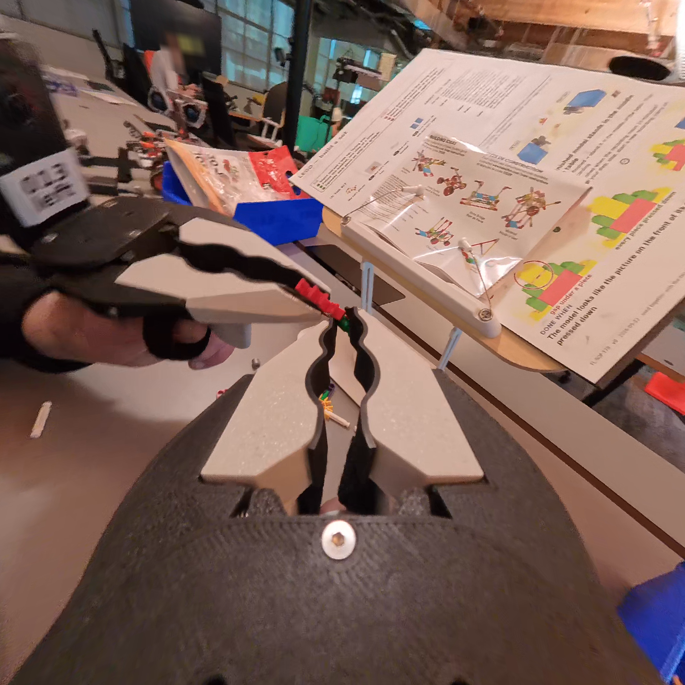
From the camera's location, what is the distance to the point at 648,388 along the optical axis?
7.824 feet

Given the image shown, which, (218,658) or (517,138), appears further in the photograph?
(517,138)

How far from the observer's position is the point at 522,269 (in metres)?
0.264

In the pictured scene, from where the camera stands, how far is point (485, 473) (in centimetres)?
6.4

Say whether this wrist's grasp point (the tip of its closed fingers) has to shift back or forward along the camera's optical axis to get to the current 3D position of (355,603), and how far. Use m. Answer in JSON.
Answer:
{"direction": "back", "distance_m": 0.110}

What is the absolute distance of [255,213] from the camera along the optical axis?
0.538 meters

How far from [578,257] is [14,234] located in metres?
0.394

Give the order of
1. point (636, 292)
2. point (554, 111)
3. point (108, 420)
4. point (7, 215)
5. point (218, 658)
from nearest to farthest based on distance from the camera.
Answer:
point (218, 658) < point (7, 215) < point (636, 292) < point (108, 420) < point (554, 111)

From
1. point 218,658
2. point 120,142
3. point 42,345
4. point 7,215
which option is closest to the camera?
point 218,658

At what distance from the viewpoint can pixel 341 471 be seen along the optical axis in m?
0.292

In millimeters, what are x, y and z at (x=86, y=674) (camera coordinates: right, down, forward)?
(-32, 42, 36)

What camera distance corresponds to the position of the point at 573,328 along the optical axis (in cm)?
23.1

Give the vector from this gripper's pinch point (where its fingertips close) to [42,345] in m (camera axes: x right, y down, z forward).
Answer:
(-0.208, 0.017, 0.046)

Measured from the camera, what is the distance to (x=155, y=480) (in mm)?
62

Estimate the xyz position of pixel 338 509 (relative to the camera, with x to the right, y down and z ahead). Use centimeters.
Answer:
(-0.4, 15.3, 26.4)

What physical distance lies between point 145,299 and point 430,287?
8.82 inches

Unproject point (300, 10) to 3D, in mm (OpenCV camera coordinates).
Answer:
(-120, -947, 820)

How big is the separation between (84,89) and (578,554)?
2449 mm

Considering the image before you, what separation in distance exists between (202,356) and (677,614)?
0.364 meters

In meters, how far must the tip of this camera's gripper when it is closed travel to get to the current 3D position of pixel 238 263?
0.069

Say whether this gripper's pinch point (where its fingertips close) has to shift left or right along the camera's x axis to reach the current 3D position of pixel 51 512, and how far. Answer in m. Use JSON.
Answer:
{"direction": "left", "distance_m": 0.214}

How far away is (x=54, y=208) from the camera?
16.0 centimetres

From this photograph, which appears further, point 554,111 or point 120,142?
point 120,142

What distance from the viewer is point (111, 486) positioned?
0.232 meters

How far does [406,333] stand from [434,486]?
46.8 centimetres

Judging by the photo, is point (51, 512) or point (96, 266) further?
point (51, 512)

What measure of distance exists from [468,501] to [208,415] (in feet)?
0.218
